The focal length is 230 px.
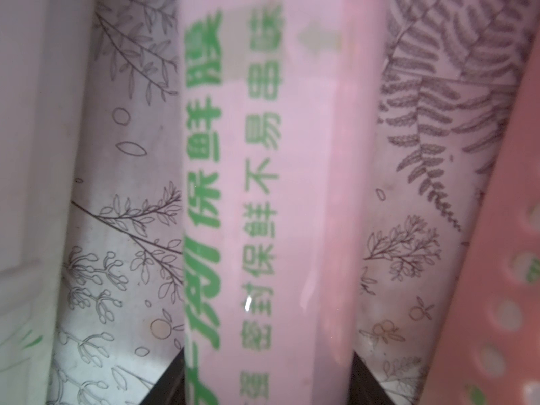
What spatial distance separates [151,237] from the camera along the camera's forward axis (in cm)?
9.0

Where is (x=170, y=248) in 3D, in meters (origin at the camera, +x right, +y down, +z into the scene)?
(-0.040, 0.017, 0.090)

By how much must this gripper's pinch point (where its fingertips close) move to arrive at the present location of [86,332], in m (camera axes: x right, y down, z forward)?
(-0.079, -0.001, 0.002)

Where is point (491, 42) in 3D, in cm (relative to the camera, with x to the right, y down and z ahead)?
(7.5, -5.1, 7.8)

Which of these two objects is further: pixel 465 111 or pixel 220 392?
pixel 465 111

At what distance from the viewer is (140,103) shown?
8.3 centimetres

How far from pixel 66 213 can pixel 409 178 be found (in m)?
0.130

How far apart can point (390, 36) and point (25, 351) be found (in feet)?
0.551

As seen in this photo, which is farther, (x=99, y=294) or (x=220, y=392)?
(x=99, y=294)

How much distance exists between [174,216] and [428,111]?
10.1 centimetres

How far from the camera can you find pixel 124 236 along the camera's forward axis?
9.0 cm

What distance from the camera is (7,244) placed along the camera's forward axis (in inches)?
2.59

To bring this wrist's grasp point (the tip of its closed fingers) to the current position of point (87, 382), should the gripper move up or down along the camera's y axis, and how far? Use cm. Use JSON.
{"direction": "down", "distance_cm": 2.2}

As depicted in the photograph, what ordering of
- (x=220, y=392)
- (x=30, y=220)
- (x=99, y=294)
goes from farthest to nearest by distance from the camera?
(x=99, y=294) > (x=30, y=220) > (x=220, y=392)

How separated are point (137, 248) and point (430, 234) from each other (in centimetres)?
11.6

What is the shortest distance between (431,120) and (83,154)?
0.129 metres

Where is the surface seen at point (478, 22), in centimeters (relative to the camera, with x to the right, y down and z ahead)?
(7.0, -5.6, 7.7)

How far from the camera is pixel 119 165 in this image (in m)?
0.086

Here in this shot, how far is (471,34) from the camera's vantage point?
7.8 cm

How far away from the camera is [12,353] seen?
77mm

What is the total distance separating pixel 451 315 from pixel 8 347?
0.158m

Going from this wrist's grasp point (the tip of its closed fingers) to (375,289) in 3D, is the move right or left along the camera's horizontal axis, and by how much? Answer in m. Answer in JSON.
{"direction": "right", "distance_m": 0.042}

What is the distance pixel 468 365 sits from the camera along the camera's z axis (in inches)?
2.99

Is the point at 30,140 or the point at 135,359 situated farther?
the point at 135,359

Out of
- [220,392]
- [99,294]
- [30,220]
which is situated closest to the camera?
[220,392]

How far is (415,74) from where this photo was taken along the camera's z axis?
0.080 meters

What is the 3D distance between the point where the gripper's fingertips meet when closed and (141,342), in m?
0.055
